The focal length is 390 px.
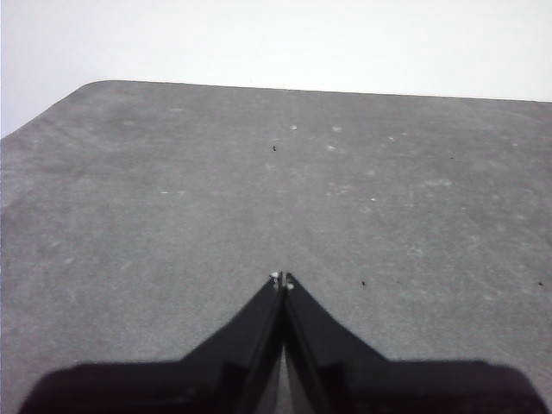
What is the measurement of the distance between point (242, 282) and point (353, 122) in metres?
0.390

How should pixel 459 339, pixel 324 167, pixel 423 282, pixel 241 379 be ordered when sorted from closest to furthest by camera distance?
pixel 241 379, pixel 459 339, pixel 423 282, pixel 324 167

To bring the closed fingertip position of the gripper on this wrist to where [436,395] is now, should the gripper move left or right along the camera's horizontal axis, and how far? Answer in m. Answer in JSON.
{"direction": "right", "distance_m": 0.021}

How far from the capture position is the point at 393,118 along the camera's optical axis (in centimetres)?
63.7

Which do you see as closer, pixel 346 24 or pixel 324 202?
pixel 324 202

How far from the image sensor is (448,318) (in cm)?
28.2

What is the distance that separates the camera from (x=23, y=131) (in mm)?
517

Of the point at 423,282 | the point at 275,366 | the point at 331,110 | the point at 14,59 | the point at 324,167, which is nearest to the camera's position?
the point at 275,366

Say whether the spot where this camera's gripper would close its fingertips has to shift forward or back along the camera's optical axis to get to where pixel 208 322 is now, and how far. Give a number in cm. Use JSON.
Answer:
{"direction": "forward", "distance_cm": 13.4}

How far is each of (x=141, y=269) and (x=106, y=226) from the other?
0.072 meters

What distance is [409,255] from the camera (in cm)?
34.1

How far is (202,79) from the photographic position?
0.727m

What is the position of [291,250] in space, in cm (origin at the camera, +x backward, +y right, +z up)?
(-33.6, 0.7, -3.7)

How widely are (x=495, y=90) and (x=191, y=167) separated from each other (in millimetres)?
616

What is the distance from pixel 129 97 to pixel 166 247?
1.365ft

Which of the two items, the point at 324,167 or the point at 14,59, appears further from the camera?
the point at 14,59

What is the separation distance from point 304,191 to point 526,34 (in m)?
0.568

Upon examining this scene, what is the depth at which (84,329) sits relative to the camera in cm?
25.8

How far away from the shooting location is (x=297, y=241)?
0.349m

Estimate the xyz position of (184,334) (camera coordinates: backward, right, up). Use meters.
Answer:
(-0.258, -0.065, -0.083)

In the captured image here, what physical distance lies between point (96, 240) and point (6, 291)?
7.4 cm

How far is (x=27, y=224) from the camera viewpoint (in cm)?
34.8

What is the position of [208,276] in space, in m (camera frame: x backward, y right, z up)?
(-0.305, -0.058, -0.054)

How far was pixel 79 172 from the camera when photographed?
0.433 meters

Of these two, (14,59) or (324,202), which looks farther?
(14,59)

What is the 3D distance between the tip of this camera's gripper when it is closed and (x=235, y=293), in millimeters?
166

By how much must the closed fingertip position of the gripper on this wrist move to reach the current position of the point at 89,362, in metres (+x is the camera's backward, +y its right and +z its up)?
(-0.105, -0.116, -0.067)
